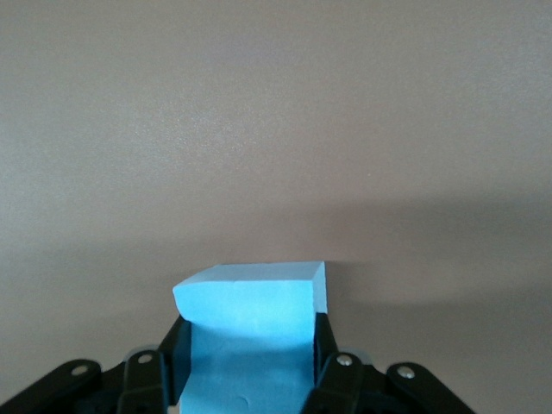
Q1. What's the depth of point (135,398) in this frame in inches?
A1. 3.6 in

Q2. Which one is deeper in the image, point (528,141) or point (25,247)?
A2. point (25,247)

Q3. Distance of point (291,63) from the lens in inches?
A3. 6.9 in

